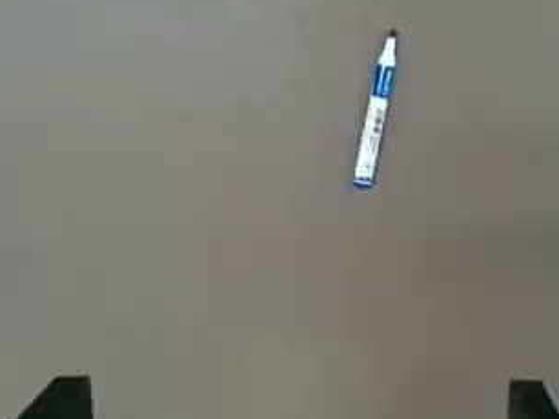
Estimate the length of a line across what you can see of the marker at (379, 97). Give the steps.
Actual span: about 13.8 cm
Endpoints: (361, 188), (393, 29)
Span in the image = sqrt((393 - 361)^2 + (188 - 29)^2) = 162 px
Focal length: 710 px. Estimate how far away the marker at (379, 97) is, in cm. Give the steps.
Depth = focal length * actual span / span in the image = 710 * 13.8 / 162 = 60.5 cm
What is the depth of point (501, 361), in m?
0.638
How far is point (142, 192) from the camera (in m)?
0.631
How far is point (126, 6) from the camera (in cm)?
60.9
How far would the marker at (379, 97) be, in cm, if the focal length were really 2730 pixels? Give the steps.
Depth = focal length * actual span / span in the image = 2730 * 13.8 / 162 = 232.6 cm
